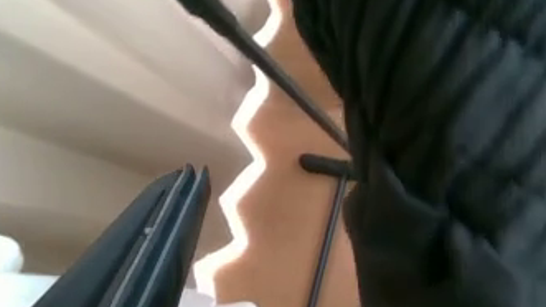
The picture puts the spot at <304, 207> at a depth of 1.3m.
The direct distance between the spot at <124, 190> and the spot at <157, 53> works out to 0.3m.
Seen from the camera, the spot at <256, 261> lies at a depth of 1.3m.
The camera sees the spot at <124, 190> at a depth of 1.1m.
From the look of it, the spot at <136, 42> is 1.1m from the camera.
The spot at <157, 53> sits 1.1m from the camera.
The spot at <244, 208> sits 1.4m from the camera.
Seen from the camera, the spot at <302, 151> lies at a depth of 1.3m.
